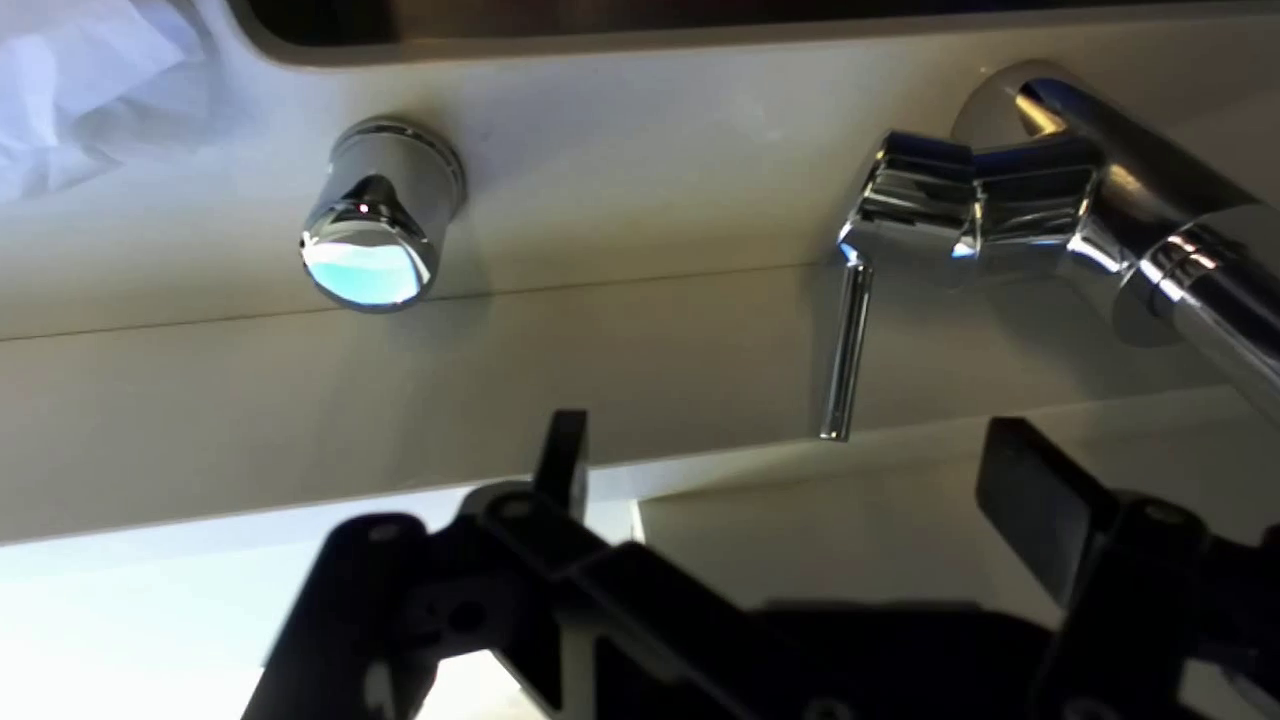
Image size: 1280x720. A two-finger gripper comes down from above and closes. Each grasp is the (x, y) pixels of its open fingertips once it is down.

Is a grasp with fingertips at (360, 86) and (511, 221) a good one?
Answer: No

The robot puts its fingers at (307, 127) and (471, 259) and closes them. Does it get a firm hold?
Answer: Yes

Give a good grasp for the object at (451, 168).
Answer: [[279, 184], [477, 233]]

